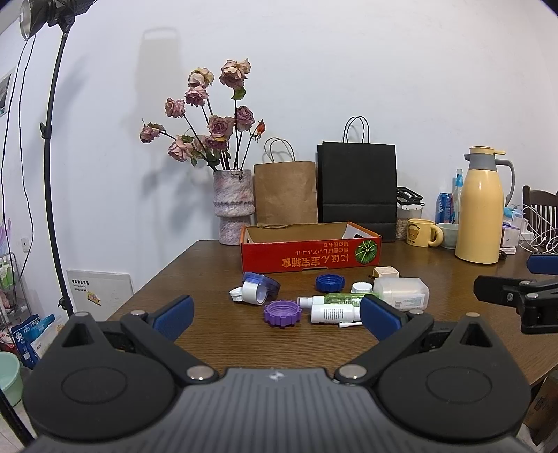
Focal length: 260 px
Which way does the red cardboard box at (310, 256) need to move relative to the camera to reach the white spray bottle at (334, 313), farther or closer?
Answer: Closer.
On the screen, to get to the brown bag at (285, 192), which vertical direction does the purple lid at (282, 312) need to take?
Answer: Up.
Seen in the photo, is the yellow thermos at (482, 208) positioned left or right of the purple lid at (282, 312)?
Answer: Right.
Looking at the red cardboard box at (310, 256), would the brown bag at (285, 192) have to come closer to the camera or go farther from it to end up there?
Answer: Closer.
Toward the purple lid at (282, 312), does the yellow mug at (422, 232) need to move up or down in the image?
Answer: Down.
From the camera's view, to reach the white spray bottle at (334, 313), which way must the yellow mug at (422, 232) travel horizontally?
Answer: Left.
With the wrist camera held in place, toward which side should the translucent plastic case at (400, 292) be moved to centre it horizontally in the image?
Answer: Left.
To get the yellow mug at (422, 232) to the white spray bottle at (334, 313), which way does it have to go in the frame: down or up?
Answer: Down.
